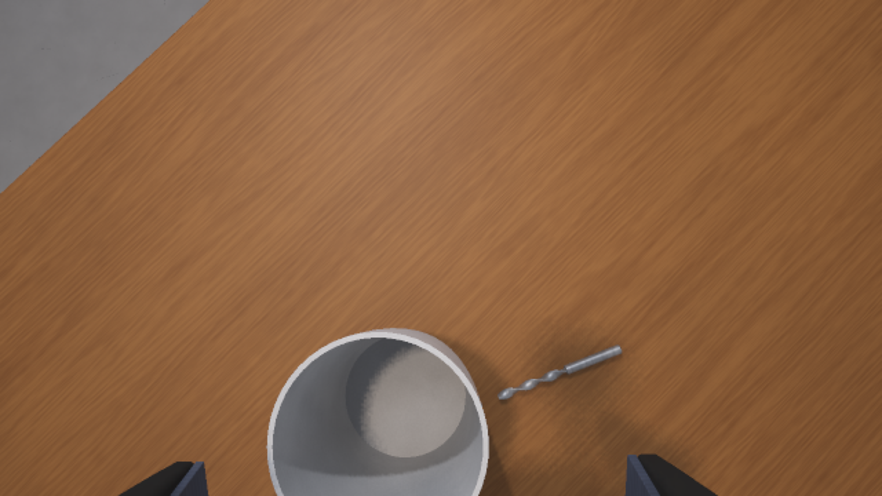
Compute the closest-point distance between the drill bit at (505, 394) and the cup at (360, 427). 1.4 cm
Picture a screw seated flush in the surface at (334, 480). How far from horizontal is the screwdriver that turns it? 2°
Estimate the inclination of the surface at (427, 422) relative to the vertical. 90°
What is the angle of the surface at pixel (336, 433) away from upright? 4°
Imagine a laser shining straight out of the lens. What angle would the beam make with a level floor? 84°
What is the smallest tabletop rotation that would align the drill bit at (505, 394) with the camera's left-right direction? 21°
